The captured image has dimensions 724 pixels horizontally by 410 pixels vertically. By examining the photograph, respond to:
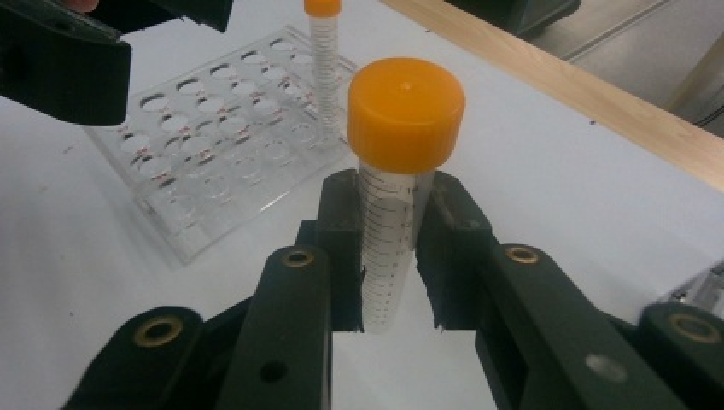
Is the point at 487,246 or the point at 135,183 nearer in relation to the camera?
the point at 487,246

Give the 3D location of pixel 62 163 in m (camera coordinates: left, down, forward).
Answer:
(0.233, -0.032, 0.286)

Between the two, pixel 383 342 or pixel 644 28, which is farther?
pixel 644 28

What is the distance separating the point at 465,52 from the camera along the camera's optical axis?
0.389m

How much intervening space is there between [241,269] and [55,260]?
0.120m

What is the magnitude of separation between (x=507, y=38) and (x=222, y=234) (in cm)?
40.1

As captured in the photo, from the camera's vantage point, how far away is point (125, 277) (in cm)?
23.0

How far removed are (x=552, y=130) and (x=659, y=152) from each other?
109 millimetres

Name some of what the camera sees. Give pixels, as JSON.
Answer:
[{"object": "orange-capped tube", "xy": [393, 171]}, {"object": "clear plastic rack", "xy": [214, 146]}]

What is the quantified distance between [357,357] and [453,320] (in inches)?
5.34

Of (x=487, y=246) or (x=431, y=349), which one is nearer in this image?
(x=487, y=246)

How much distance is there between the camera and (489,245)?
76 mm

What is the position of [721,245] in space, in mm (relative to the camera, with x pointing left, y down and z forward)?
(-243, 27, 250)

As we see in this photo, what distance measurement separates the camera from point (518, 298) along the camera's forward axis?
6.1cm

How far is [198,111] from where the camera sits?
0.222 m

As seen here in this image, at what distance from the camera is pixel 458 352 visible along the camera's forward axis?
20.6cm

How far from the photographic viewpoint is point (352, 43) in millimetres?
397

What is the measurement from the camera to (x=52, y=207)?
10.26 inches
